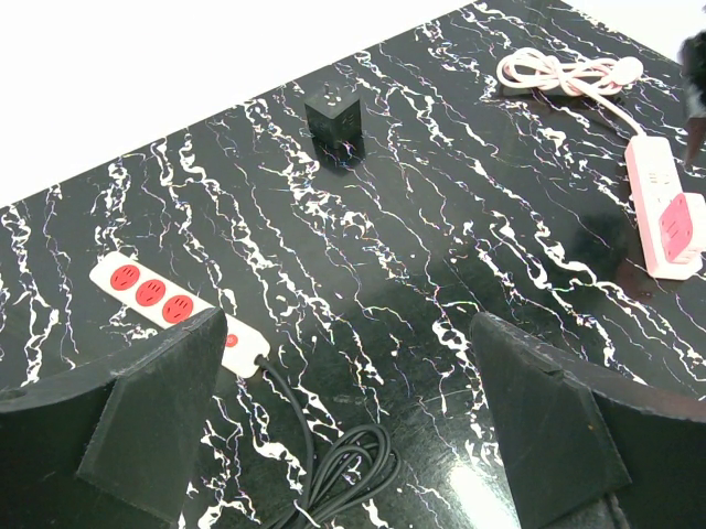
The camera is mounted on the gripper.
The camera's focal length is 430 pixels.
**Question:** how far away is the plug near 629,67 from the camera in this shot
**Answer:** About 602 mm.

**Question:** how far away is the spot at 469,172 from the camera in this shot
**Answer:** About 585 mm.

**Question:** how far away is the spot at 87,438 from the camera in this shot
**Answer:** About 73 mm.

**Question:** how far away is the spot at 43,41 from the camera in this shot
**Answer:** About 522 mm.

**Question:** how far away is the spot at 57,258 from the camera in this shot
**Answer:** About 580 mm.

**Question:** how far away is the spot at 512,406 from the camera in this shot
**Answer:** About 114 mm.

